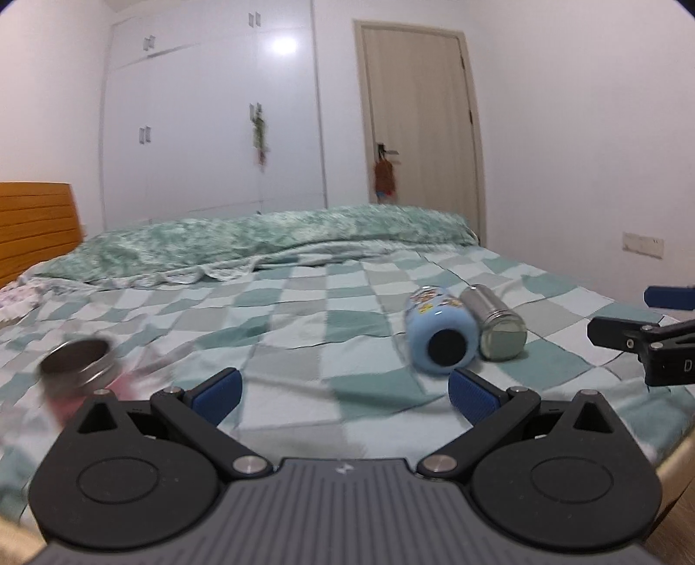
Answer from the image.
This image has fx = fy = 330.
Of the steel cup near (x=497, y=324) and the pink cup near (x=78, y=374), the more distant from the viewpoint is the steel cup.
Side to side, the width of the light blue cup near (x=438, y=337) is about eight centimetres.
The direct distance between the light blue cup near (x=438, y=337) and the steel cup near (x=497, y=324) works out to eight centimetres.
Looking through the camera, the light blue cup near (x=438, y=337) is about thirty-three centimetres away.
